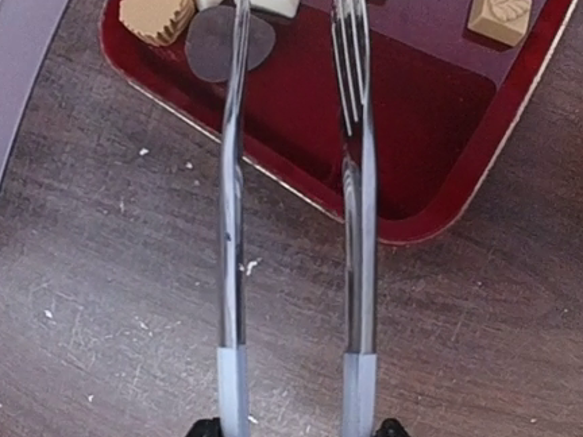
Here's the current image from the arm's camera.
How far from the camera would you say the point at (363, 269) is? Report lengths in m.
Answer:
0.086 m
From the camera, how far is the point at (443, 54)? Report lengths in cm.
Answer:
17.8 cm
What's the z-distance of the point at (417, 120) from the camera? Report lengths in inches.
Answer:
7.1 in
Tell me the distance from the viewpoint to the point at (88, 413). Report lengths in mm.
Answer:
194 mm
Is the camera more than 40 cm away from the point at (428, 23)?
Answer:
No
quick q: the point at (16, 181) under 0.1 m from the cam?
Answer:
No
